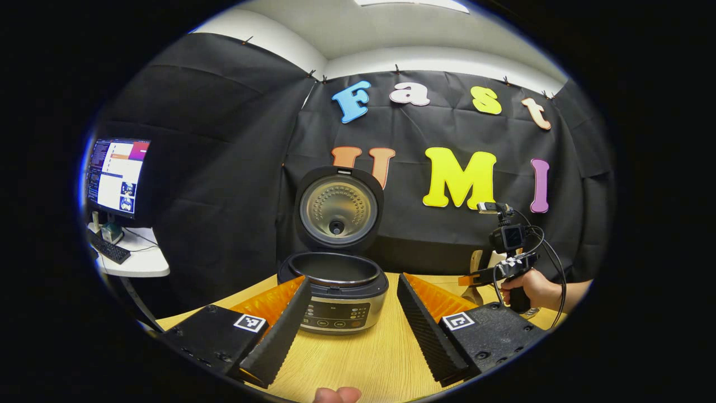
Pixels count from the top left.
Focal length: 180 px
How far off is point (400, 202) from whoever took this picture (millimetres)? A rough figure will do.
725 millimeters
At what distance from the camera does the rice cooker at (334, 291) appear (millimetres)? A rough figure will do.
233 millimeters
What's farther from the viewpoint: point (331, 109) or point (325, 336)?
point (331, 109)
